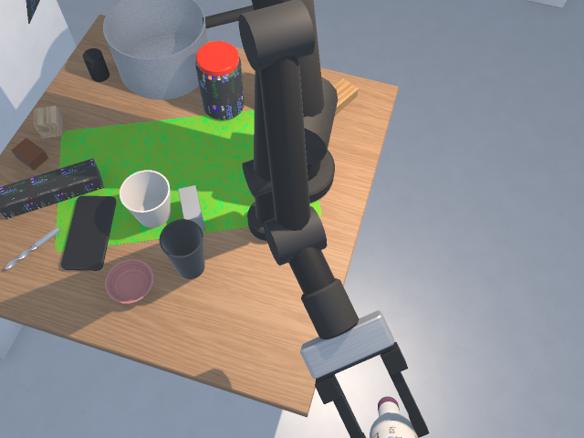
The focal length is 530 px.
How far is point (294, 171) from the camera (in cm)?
59.1
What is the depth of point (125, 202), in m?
0.913
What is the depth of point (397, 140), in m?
1.822
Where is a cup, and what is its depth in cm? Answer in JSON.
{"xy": [183, 244], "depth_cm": 90.2}
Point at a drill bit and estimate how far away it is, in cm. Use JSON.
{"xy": [34, 246], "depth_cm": 93.0}
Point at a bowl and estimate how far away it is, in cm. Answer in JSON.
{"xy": [129, 281], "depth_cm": 90.7}
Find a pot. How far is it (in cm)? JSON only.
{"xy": [160, 38], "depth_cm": 118.8}
